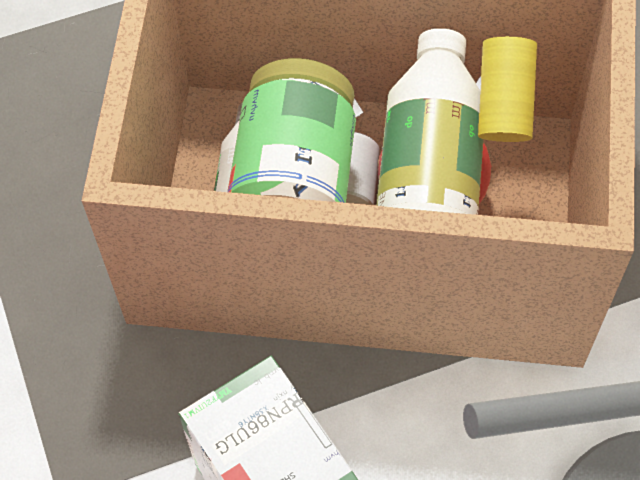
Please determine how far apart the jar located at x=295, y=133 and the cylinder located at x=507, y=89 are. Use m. 0.127 m
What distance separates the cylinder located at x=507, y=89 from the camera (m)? 0.790 m
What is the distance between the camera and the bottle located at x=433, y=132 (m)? 0.794 m
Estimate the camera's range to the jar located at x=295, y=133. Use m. 0.787 m
